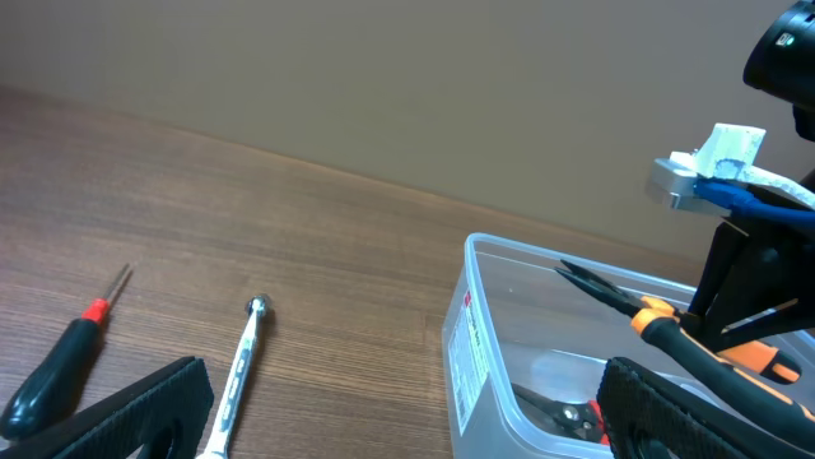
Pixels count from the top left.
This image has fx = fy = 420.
Prompt: Answer false or true: the wrench near [259, 304] is to the left of the pliers near [782, 416]. Return JSON.
Response: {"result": "true"}

Prompt: If this image were spun half a turn, would the gripper appear left of the pliers near [782, 416]? Return JSON.
Response: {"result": "no"}

Prompt: If the photo were cut along a vertical line running between the screwdriver near [46, 395] and the wrench near [259, 304], which piece would hold the wrench near [259, 304], the left or right one? Return JSON.
Response: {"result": "right"}

Prompt: If the screen darkens row by row starting at the bottom, which of the wrench near [259, 304] or the screwdriver near [46, 395] goes dark first? Return JSON.
Response: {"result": "the screwdriver"}

